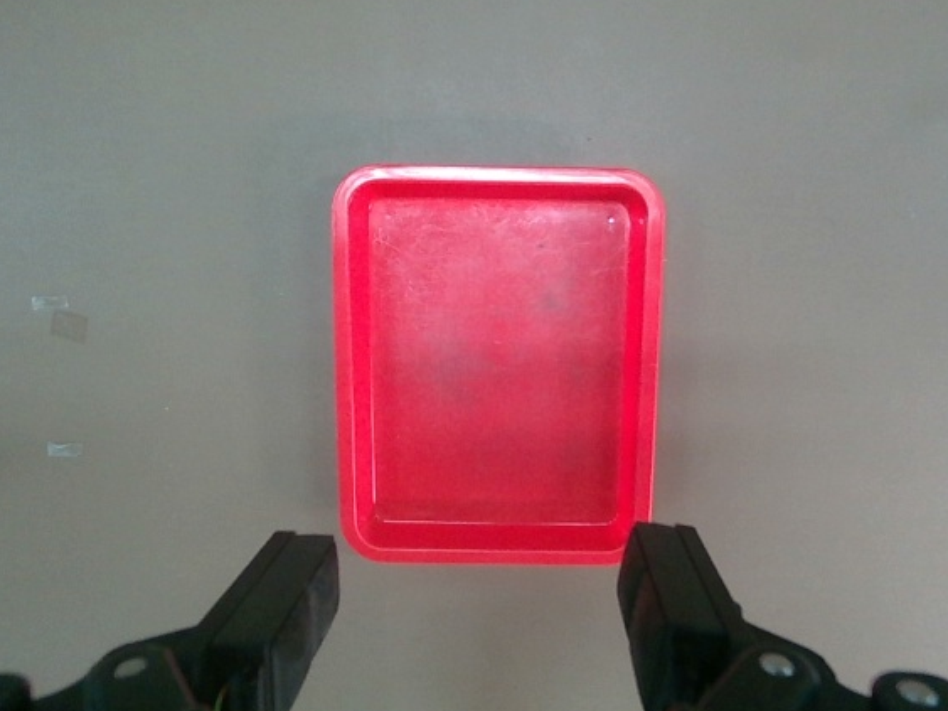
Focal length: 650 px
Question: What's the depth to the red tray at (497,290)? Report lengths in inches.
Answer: around 21.8 in

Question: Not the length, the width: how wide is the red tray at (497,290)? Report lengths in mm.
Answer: around 262 mm

